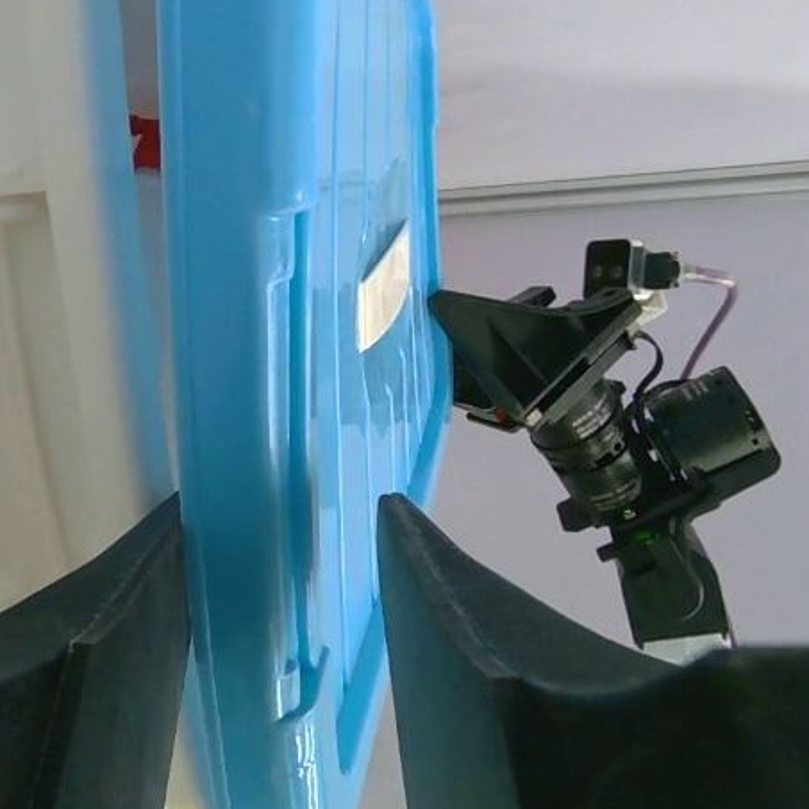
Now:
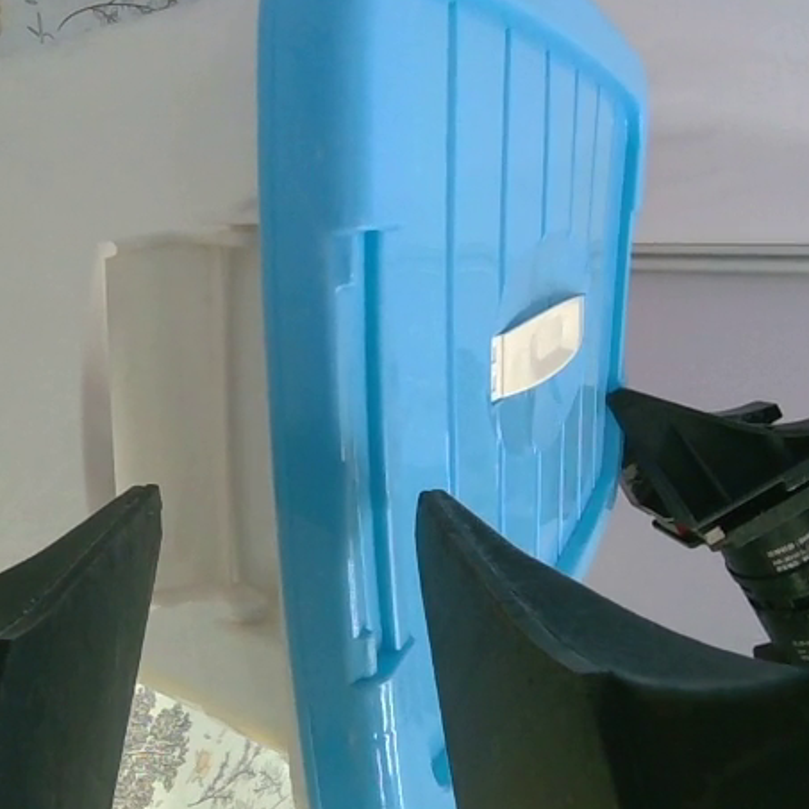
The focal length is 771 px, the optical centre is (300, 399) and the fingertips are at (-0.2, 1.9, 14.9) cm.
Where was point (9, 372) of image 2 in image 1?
out of view
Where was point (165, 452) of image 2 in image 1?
out of view
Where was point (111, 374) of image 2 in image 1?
out of view
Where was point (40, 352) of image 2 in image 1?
out of view
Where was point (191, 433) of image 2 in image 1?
out of view
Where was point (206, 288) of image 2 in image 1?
out of view
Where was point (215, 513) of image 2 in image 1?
[30, 518]
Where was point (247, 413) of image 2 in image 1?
[49, 404]
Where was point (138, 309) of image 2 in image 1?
out of view
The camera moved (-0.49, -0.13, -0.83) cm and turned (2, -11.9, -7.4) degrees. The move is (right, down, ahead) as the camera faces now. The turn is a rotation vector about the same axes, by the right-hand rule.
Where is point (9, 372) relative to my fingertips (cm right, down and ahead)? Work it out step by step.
Match in image 1: out of view, so can't triangulate
Depth by eye ≈ 21.7 cm
Right of the camera = (x - centre x) * depth / focal length = (9 - 300) * 21.7 / 771 = -8.2 cm
Down from the camera = (y - centre y) * depth / focal length = (372 - 399) * 21.7 / 771 = -0.8 cm
Offset = (right, down, depth) - fingertips = (-8.2, -0.8, 21.7) - (-0.2, 1.9, 14.9) = (-8.0, -2.7, 6.8) cm
Between the fingers? no
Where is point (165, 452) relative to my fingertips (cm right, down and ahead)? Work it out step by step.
Match in image 1: out of view, so can't triangulate
Depth by eye ≈ 18.1 cm
Right of the camera = (x - centre x) * depth / focal length = (165 - 300) * 18.1 / 771 = -3.2 cm
Down from the camera = (y - centre y) * depth / focal length = (452 - 399) * 18.1 / 771 = 1.2 cm
Offset = (right, down, depth) - fingertips = (-3.2, 1.2, 18.1) - (-0.2, 1.9, 14.9) = (-3.0, -0.7, 3.2) cm
Between the fingers? no
